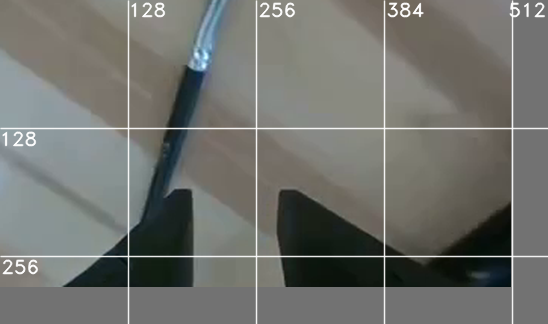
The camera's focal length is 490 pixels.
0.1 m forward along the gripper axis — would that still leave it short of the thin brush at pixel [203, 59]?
No.
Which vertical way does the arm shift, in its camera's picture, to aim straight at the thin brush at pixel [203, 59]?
Up.
